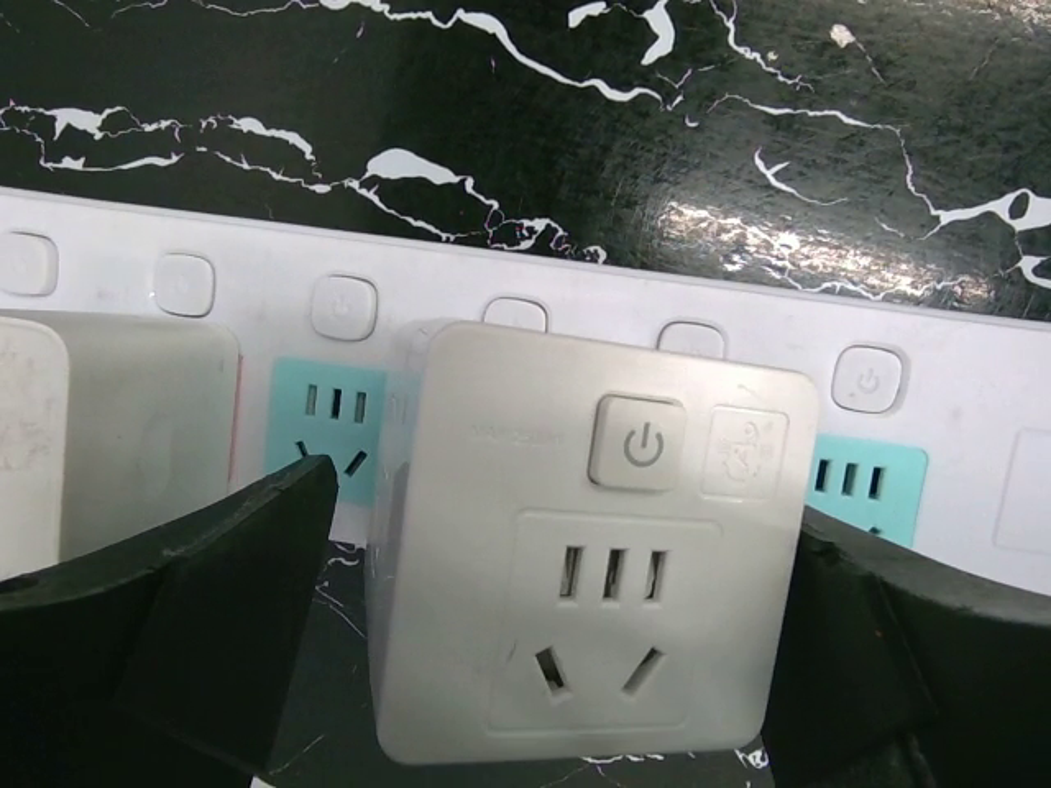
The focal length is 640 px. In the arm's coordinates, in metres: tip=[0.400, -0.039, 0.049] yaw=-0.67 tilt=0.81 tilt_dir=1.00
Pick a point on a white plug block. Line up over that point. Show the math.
White plug block: pixel (588, 508)
Spot straight below the gripper: (519, 483)
Error right in the image ≈ 0.016 m
Error up in the image ≈ 0.009 m (as if seen from straight overhead; perspective puts the point's pixel below the landing spot)
Image right, in the arm's axes = (cos(yaw), sin(yaw)) = (cos(-0.67), sin(-0.67)) = (0.784, -0.621)
Image up, in the arm's axes = (-sin(yaw), cos(yaw)) = (0.621, 0.784)
Move = error right × image right + error up × image up = 0.016 × (0.784, -0.621) + 0.009 × (0.621, 0.784) = (0.018, -0.003) m
Goal = tip + move = (0.400, -0.039) + (0.018, -0.003) = (0.418, -0.042) m
Distance to move = √(0.018² + (-0.003)²) = 0.018 m
Lined up before the move (within 0.02 m)? 0.018 < 0.02, so yes
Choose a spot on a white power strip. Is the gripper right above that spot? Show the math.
White power strip: pixel (946, 384)
Spot straight below the gripper: (519, 483)
Error right in the image ≈ 0.098 m
Error up in the image ≈ 0.024 m
Image right, in the arm's axes = (cos(yaw), sin(yaw)) = (cos(-0.67), sin(-0.67)) = (0.784, -0.621)
Image up, in the arm's axes = (-sin(yaw), cos(yaw)) = (0.621, 0.784)
Move = error right × image right + error up × image up = 0.098 × (0.784, -0.621) + 0.024 × (0.621, 0.784) = (0.092, -0.042) m
Goal = tip + move = (0.400, -0.039) + (0.092, -0.042) = (0.492, -0.081) m
Distance to move = √(0.092² + (-0.042)²) = 0.101 m
Lined up (within 0.02 m)? 0.101 ≥ 0.02, so no
